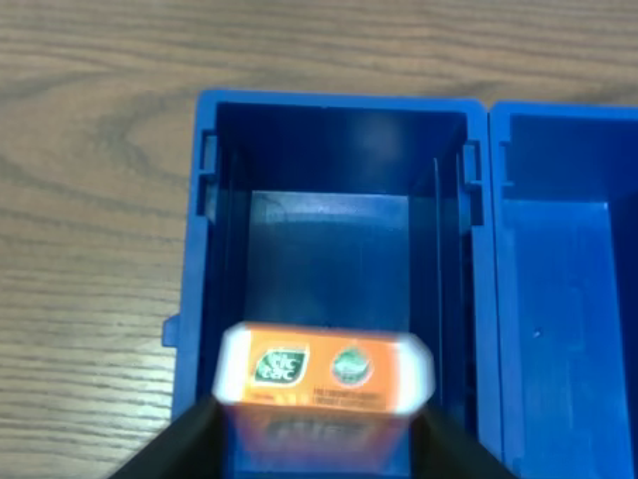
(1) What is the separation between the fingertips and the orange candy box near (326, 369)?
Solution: 17 mm
